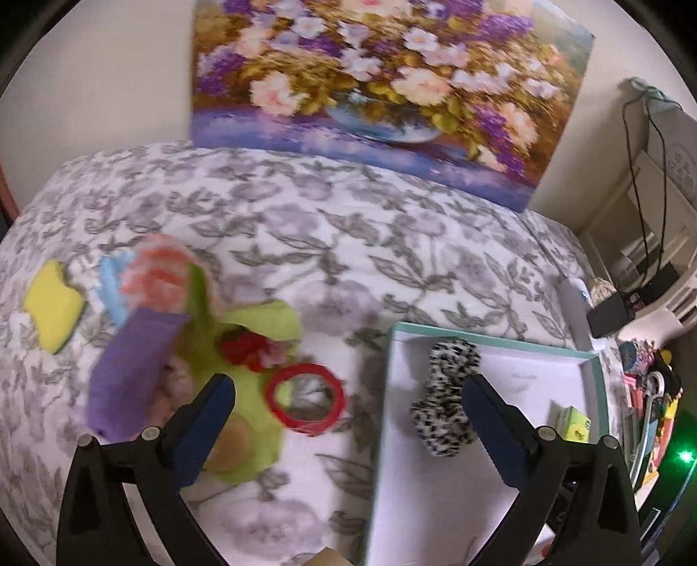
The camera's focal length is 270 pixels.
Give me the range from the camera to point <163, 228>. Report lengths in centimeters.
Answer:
Point <163, 228> is at a depth of 26.3 centimeters.
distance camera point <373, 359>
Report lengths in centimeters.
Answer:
Point <373, 359> sits 21.9 centimeters from the camera.
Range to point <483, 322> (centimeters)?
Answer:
The depth of point <483, 322> is 25.9 centimeters.
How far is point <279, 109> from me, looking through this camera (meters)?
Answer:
Seen from the camera, point <279, 109> lies at a depth of 0.333 meters.
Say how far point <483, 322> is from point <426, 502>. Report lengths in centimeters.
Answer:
The straight-line distance between point <483, 322> and point <426, 502> is 18.7 centimeters.
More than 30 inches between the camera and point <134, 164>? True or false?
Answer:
False
